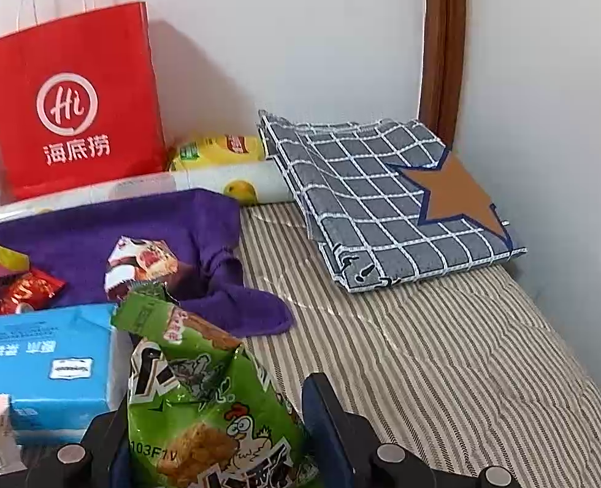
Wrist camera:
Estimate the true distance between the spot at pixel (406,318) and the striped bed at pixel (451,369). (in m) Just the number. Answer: 0.063
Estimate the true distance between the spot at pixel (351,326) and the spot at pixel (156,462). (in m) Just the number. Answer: 0.252
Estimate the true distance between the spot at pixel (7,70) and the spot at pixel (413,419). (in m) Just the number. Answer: 0.565
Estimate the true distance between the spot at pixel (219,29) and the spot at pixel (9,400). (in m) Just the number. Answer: 0.538
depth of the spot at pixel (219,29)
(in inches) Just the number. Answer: 19.4
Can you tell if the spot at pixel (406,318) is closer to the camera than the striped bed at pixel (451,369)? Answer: No.
